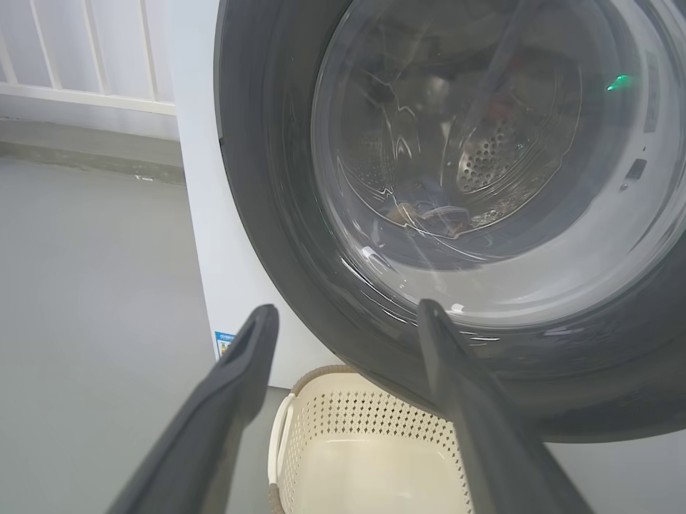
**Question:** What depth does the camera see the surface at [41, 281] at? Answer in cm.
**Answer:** 73.3 cm

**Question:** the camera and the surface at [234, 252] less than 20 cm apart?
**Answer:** no

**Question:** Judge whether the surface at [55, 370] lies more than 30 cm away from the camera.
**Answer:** yes

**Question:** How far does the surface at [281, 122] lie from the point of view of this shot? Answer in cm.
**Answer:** 32.1 cm

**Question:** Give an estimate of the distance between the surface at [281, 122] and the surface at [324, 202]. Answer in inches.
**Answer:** 3.5 in

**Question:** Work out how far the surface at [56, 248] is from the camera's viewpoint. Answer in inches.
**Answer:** 32.2 in

